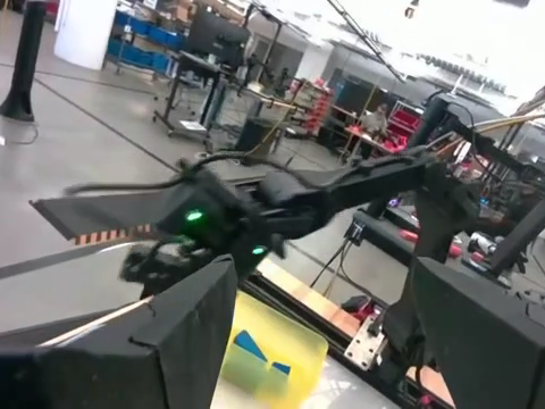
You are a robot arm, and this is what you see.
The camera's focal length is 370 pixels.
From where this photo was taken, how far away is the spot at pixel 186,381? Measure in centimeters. 7.1 centimeters or so.
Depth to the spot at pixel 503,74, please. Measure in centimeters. Looks like 418.4 centimeters.
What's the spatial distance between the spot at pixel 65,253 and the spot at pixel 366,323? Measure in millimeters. Somewhere around 1700 millimeters.
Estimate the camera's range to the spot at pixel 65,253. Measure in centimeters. That's 192.9 centimeters.
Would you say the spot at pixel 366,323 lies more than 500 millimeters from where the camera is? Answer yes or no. yes
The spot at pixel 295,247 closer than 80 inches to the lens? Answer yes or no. no
